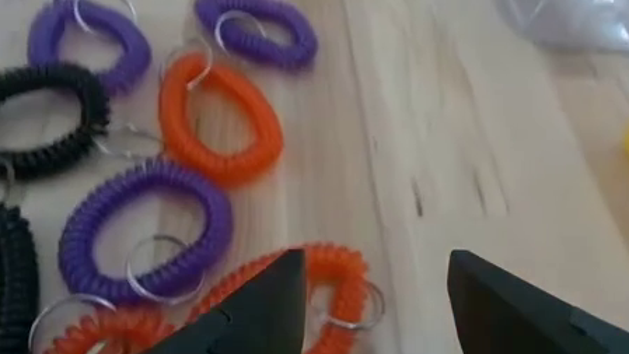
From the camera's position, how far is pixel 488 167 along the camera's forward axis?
0.185 m

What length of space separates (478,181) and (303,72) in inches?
3.48

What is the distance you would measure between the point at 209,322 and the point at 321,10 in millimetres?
192

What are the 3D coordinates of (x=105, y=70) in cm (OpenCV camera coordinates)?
(-8.0, -4.1, 18.0)

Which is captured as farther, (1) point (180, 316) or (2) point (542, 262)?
(2) point (542, 262)

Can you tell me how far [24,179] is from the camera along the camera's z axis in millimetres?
159

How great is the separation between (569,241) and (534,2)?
152 millimetres

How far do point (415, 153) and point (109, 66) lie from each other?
5.13 inches

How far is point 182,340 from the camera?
0.064 meters

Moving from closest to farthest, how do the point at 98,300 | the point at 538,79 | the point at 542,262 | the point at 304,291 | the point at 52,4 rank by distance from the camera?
the point at 304,291 < the point at 98,300 < the point at 542,262 < the point at 52,4 < the point at 538,79

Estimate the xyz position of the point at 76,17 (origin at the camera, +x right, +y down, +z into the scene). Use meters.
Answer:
(-0.101, -0.068, 0.198)

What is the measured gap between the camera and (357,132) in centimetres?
18.7

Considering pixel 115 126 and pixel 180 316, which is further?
pixel 115 126

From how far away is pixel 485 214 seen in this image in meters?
0.172

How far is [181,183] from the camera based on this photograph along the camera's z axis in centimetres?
15.8

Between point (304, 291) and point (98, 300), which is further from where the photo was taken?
point (98, 300)

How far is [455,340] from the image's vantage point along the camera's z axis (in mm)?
144

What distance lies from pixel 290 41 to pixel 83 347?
14.7cm

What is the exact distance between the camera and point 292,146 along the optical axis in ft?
0.589

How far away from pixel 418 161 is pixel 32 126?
0.480 feet

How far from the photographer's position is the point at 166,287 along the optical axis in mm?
138

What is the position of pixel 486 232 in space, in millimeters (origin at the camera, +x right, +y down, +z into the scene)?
(65, 21, 168)

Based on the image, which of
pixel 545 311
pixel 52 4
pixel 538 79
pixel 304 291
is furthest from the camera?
pixel 538 79
